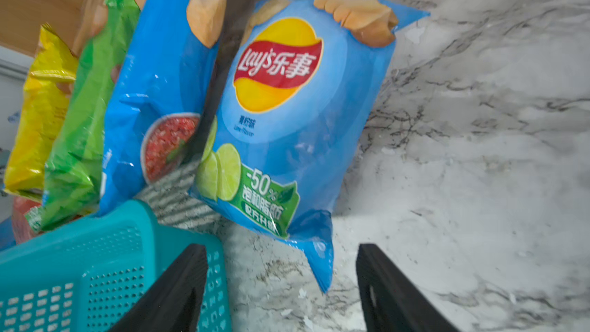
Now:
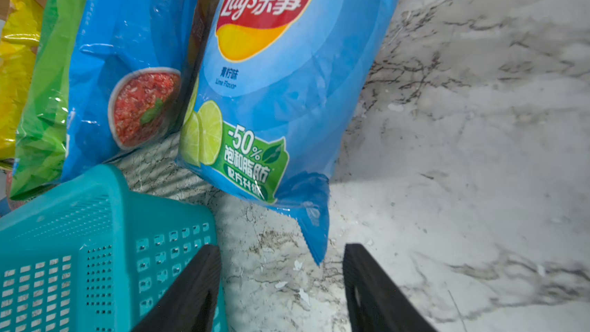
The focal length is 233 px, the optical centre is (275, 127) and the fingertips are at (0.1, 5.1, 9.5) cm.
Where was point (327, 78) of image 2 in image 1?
[331, 132]
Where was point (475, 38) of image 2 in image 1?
[451, 97]
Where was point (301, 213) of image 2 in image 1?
[308, 246]
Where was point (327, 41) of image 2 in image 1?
[331, 102]
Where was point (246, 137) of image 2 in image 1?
[263, 180]
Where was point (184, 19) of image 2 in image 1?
[206, 71]
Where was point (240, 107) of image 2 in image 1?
[258, 153]
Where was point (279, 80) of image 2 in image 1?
[292, 133]
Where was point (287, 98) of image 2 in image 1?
[299, 149]
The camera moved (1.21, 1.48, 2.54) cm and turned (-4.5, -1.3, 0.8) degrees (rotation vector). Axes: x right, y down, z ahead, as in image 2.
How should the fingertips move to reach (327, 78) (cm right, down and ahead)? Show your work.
Match in image 1: (331, 132)
Lens distortion: small, but non-square pixels can throw off triangulation
Depth by eye ≈ 12.4 cm
Right of the camera = (x - centre x) × depth / focal length = (327 - 275) × 12.4 / 233 = 2.8 cm
Down from the camera = (y - centre y) × depth / focal length = (78 - 127) × 12.4 / 233 = -2.6 cm
From the fingertips = (right, down, depth) - fingertips = (2.8, -2.6, 12.4) - (0.1, 5.1, 9.5) = (2.7, -7.7, 2.9) cm
Would the fingertips close on that exact spot? no
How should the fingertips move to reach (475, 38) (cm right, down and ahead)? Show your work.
Match in image 1: (451, 97)
Lens distortion: small, but non-square pixels can throw off triangulation
Depth by eye ≈ 14.5 cm
Right of the camera ≈ 12.5 cm
Down from the camera ≈ -5.2 cm
From the fingertips = (right, down, depth) - fingertips = (12.5, -5.2, 14.5) - (0.1, 5.1, 9.5) = (12.4, -10.3, 5.0) cm
Would the fingertips close on that exact spot? no
